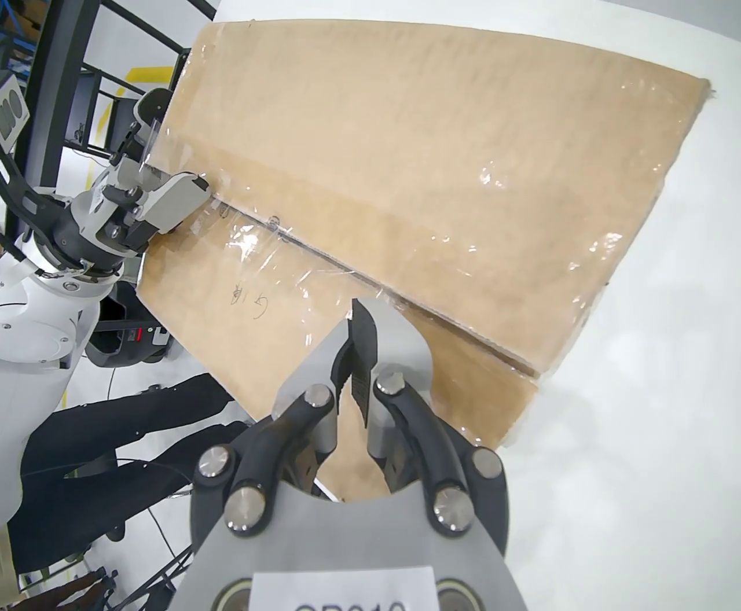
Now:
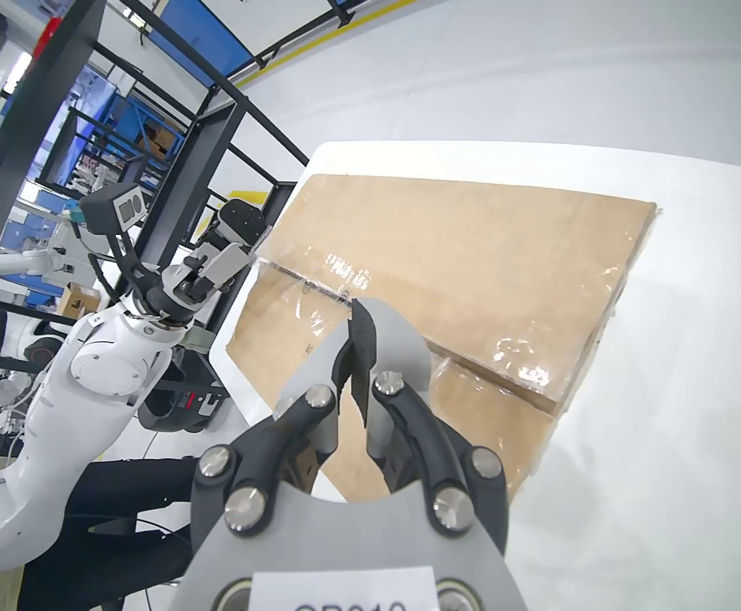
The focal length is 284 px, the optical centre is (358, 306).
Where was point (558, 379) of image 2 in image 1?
[549, 342]
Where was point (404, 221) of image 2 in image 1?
[344, 102]
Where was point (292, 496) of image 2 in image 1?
on the gripper
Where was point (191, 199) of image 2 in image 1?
[63, 81]
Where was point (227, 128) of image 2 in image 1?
out of view
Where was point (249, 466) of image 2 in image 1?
on the gripper
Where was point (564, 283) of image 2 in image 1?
[575, 204]
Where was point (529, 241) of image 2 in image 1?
[530, 136]
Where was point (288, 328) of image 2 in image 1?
[207, 265]
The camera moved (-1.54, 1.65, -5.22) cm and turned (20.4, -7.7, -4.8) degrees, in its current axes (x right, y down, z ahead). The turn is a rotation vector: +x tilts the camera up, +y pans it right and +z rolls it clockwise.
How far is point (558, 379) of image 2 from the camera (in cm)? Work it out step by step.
In image 1: (549, 342)
Lens distortion: too large to triangulate
Depth ≈ 13.4 cm
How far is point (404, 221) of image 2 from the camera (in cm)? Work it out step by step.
In image 1: (344, 102)
Lens distortion: too large to triangulate
Depth ≈ 22.7 cm
